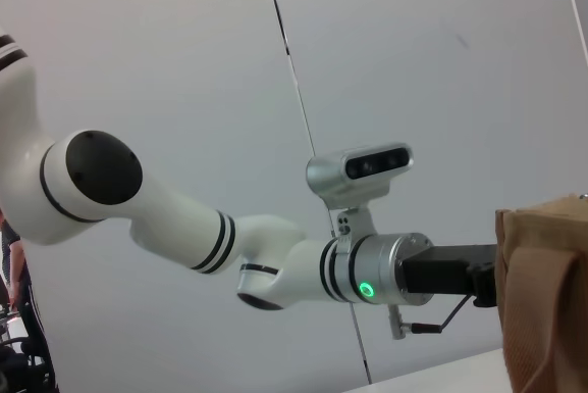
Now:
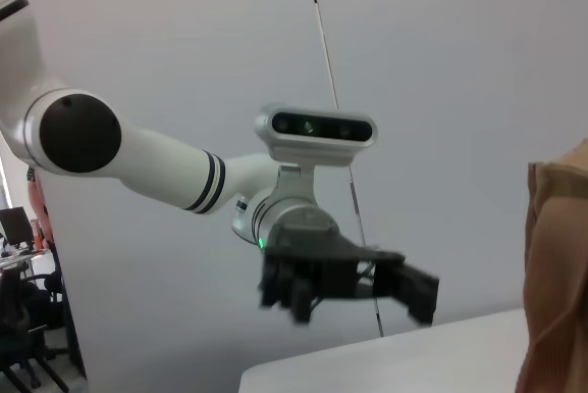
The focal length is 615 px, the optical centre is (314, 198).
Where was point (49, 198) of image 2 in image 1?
[31, 261]
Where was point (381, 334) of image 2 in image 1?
[370, 381]
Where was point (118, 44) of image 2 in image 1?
[99, 106]
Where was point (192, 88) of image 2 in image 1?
[172, 145]
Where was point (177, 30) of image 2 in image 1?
[157, 90]
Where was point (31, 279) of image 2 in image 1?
[7, 343]
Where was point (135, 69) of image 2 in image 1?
[115, 130]
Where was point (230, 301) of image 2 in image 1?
[217, 356]
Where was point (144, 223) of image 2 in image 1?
[127, 281]
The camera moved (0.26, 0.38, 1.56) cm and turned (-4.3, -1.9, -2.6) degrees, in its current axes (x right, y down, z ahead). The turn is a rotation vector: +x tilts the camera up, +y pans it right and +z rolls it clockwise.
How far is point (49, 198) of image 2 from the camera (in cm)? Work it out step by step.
Same point in image 1: (31, 261)
Lens distortion: small
Corrected for the turn = (31, 261) rotated by (4.3, 1.9, 2.6) degrees = (55, 202)
Parallax in x = 55 - 49 = 6 px, too small to triangulate
Depth ≈ 82.4 cm
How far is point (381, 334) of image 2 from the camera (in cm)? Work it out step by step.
Same point in image 1: (370, 381)
Lens distortion: small
Corrected for the turn = (370, 381) rotated by (4.3, 1.9, 2.6) degrees = (382, 335)
Parallax in x = 382 - 381 = 1 px, too small to triangulate
Depth ≈ 86.3 cm
